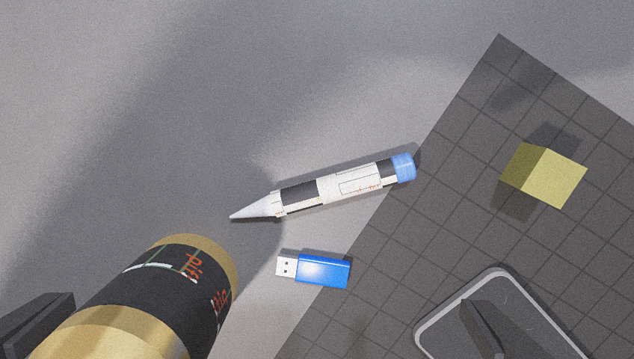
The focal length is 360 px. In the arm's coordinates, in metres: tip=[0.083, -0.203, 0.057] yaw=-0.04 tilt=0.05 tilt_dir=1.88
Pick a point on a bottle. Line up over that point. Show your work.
Bottle: at (153, 307)
Going straight down, the gripper lands at: (295, 204)
Offset right in the image ≈ -0.053 m
Offset up in the image ≈ -0.027 m
Image right, in the arm's axes = (cos(yaw), sin(yaw)) = (cos(-0.04), sin(-0.04)) = (0.999, -0.040)
Image up, in the arm's axes = (-sin(yaw), cos(yaw)) = (0.040, 0.999)
Move = offset right · image right + offset up · image up = -0.053 · (0.999, -0.040) + (-0.027) · (0.040, 0.999) = (-0.054, -0.025) m
Goal = tip + move = (0.083, -0.203) + (-0.054, -0.025) = (0.029, -0.228) m
Distance to move = √((-0.054)² + (-0.025)²) = 0.060 m
Lined up to begin with (within 0.02 m)? 0.060 ≥ 0.02, so no
